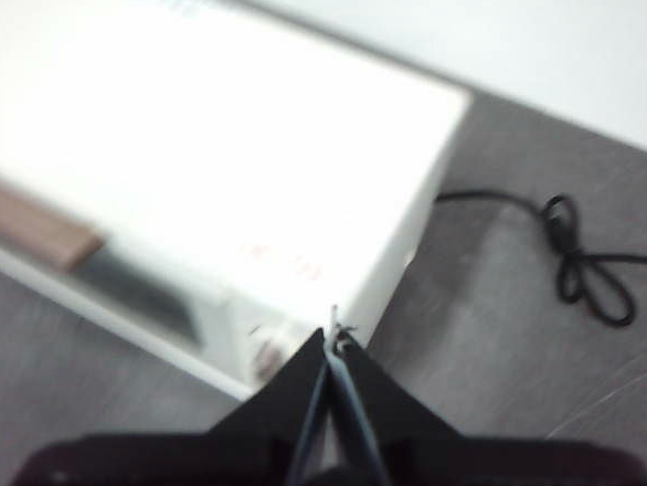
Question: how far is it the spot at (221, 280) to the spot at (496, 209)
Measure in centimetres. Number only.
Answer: 38.0

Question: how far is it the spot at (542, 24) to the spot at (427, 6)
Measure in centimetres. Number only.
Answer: 13.9

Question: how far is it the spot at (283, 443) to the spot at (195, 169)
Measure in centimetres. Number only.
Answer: 23.7

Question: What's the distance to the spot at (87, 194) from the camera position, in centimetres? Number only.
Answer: 27.3

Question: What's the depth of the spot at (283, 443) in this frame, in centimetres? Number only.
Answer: 6.9

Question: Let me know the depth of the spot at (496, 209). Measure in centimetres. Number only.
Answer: 54.2

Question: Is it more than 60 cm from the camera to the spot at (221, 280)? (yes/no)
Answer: No.

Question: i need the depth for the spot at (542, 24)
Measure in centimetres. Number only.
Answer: 56.0

